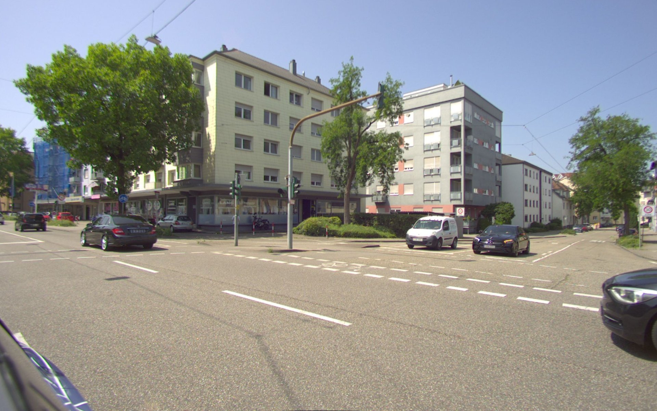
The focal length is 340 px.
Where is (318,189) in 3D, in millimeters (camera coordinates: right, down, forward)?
(-647, -1769, 41036)

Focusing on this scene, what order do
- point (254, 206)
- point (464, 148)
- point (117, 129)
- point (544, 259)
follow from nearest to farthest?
point (544, 259) < point (117, 129) < point (254, 206) < point (464, 148)

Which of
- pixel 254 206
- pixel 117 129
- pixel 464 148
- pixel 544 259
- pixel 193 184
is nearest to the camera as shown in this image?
pixel 544 259

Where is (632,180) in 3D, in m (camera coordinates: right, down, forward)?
(31.90, -2.41, 35.27)

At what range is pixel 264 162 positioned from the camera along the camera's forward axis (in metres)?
34.0

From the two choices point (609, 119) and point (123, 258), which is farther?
point (609, 119)

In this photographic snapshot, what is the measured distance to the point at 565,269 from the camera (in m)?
12.7

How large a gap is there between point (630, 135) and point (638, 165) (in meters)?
3.01

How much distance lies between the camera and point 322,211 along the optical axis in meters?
41.0

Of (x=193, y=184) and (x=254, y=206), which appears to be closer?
(x=193, y=184)

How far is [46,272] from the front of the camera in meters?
9.75

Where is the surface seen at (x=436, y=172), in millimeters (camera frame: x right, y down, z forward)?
(16516, -4564, 49917)

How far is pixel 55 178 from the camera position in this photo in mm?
67917

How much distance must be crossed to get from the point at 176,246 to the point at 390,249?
12.7 metres

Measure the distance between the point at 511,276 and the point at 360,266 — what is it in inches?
177

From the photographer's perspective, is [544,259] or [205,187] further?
[205,187]

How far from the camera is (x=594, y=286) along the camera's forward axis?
28.6 feet

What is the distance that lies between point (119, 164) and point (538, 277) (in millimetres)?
27457

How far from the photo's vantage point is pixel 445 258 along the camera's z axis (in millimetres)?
15755

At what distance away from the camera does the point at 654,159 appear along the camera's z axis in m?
32.6

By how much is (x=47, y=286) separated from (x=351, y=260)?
9.32 metres

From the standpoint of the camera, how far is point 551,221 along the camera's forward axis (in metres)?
78.4

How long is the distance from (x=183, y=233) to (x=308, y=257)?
1759 cm
